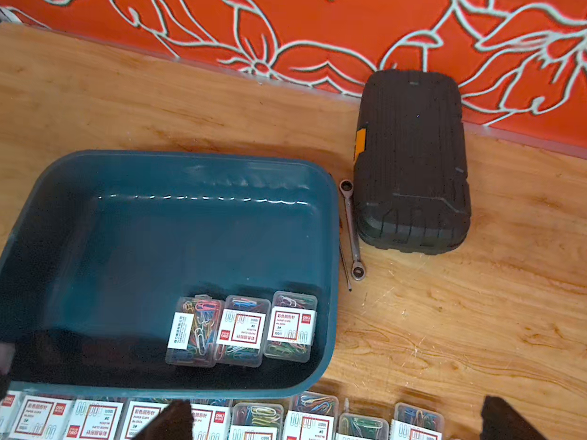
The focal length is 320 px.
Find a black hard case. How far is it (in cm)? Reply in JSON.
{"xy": [412, 165], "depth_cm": 40.1}
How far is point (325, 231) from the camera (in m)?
0.423
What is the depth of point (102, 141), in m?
0.481
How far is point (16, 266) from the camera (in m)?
0.348
